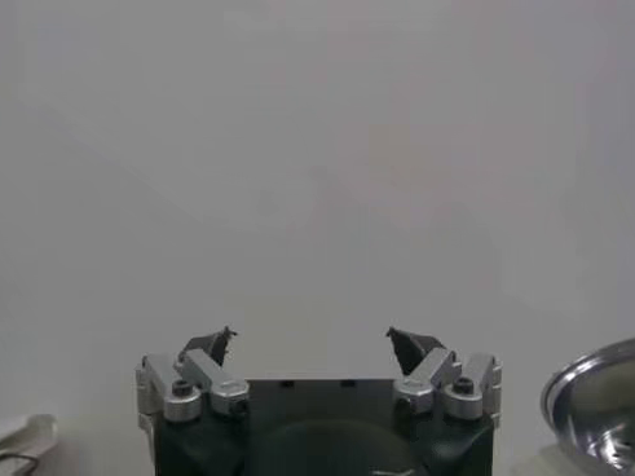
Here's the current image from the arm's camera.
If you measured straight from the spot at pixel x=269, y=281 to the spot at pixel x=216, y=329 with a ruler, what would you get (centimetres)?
11.0
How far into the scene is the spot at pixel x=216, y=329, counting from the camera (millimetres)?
635
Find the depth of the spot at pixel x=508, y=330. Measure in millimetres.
627
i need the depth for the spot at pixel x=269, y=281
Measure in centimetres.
63.0
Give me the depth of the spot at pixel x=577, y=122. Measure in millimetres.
614
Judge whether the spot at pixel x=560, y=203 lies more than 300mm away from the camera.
Yes.
